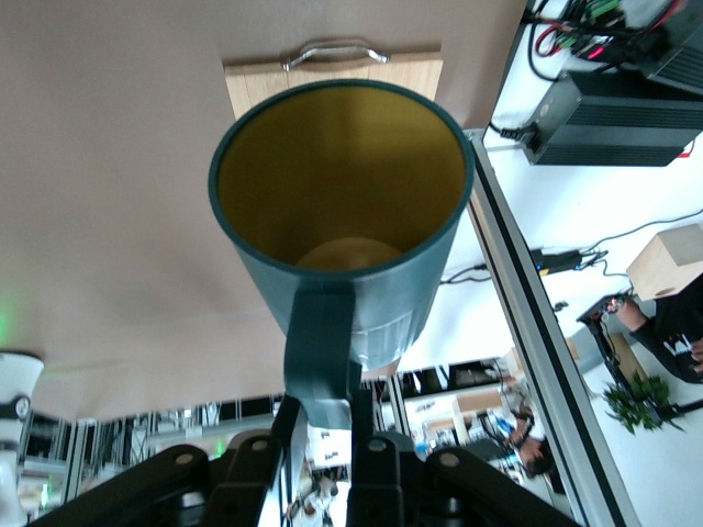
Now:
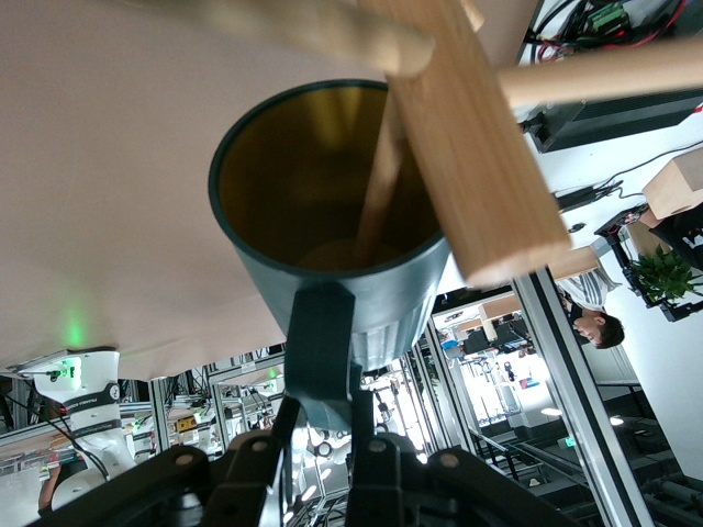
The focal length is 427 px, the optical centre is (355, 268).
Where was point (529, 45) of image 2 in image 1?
[528, 27]
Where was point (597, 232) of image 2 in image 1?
[579, 319]
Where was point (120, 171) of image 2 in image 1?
[80, 71]
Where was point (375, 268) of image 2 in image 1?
moved
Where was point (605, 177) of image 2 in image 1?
[591, 241]
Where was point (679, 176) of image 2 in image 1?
[664, 251]
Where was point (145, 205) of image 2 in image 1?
[103, 134]
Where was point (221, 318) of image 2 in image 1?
[170, 341]
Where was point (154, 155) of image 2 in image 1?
[122, 58]
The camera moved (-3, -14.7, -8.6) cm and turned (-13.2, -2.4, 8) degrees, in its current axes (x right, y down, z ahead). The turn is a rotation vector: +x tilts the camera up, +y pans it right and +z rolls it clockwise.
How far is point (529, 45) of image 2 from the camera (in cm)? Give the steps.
Same point in image 1: (528, 27)
Lens distortion: small
With the camera's turn undone = (528, 27) rotated by (13.2, 2.4, -8) degrees = (534, -162)
Shift in y = -162 - 45 = -207 px
Pixels from centre = -162 - 268 = -430 px
Depth = (focal length * move down - pixels from centre * move ahead) / shift = (427 * (-14.7) - (-430) * (-8.6)) / (-207) = (-6276.9 - 3698) / (-207) = -9974.9 / (-207) = 48.2 cm
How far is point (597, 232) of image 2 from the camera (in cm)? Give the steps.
Same point in image 1: (579, 319)
Lens distortion: small
With the camera's turn undone = (579, 319) rotated by (13.2, 2.4, -8) degrees = (602, 186)
Shift in y = 186 - 232 = -46 px
Pixels from centre = 186 - 268 = -82 px
Depth = (focal length * move down - pixels from centre * move ahead) / shift = (427 * (-14.7) - (-82) * (-8.6)) / (-46) = (-6276.9 - 705.2) / (-46) = -6982.1 / (-46) = 151.8 cm
